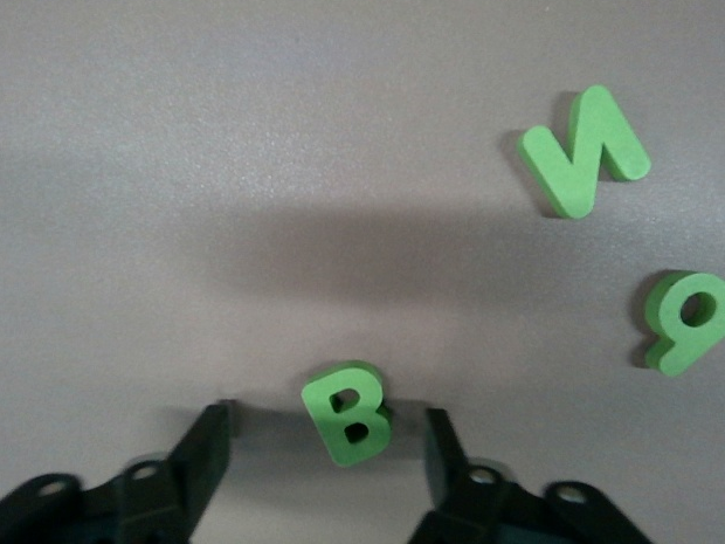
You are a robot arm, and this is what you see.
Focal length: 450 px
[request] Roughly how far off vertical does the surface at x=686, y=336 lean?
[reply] 89°
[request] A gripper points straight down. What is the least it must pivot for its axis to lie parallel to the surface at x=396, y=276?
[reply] 90°
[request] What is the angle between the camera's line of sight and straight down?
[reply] 8°
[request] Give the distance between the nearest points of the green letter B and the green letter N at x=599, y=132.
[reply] 75 mm
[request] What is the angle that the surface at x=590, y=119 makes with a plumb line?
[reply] 89°
